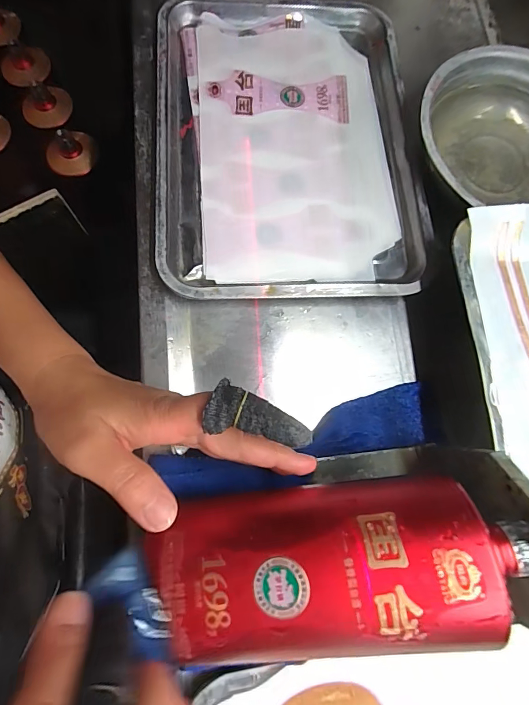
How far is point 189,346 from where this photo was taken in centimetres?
32.3

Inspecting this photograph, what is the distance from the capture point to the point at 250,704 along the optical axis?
0.902 feet

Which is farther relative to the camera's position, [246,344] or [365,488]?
[246,344]

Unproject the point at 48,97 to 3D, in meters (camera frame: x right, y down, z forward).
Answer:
(-0.349, -0.413, 0.548)

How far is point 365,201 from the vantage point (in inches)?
14.68

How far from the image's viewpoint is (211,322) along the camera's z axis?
33.2cm

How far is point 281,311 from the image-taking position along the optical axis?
34.5 centimetres

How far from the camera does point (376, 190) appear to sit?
376mm

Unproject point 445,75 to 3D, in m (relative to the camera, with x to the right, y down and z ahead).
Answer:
(0.174, -0.271, 0.360)

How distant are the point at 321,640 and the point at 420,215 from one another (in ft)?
1.116

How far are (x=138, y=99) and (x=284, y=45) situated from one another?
17.8 cm

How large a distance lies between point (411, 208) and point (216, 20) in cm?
29.7

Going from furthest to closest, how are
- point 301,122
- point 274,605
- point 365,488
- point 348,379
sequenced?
1. point 301,122
2. point 348,379
3. point 365,488
4. point 274,605

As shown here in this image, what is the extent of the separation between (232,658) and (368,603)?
3.15 inches

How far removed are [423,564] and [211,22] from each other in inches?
20.39

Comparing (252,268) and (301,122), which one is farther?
(301,122)

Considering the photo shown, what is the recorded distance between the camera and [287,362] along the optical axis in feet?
1.107

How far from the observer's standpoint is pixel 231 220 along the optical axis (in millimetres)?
346

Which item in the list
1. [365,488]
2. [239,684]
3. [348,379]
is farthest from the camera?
[348,379]

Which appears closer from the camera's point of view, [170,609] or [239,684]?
[170,609]

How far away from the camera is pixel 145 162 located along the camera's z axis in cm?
34.4

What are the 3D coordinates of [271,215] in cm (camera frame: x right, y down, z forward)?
(0.5, -13.4, 35.3)

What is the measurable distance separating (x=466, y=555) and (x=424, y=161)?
0.342m
